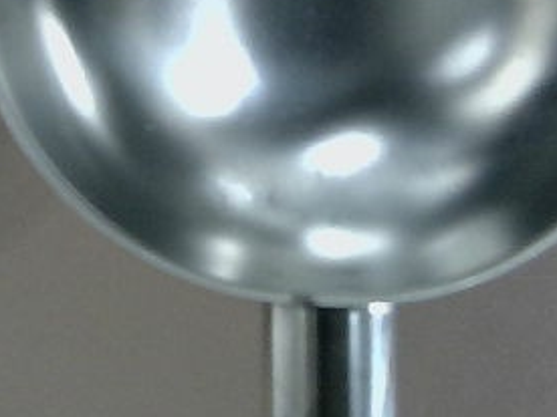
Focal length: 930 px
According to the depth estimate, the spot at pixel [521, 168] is 12cm from the camera.
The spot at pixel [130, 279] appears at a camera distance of 29cm.
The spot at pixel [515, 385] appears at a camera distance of 31cm.
